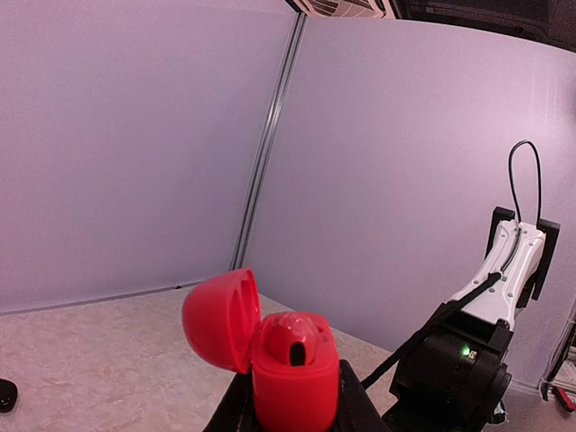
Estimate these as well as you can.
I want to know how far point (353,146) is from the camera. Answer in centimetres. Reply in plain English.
In this image, the depth of point (353,146) is roughly 88.5 centimetres.

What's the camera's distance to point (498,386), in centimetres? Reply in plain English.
Point (498,386) has a depth from the camera of 16.6 centimetres.

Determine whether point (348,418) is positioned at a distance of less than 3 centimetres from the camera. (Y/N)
N

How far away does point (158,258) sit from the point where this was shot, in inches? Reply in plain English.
Relative to the camera, point (158,258) sits at a depth of 30.7 inches.

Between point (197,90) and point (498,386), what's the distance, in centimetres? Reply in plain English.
From point (197,90) to point (498,386) it is 80.7 centimetres.

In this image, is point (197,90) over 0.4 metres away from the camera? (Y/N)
Y

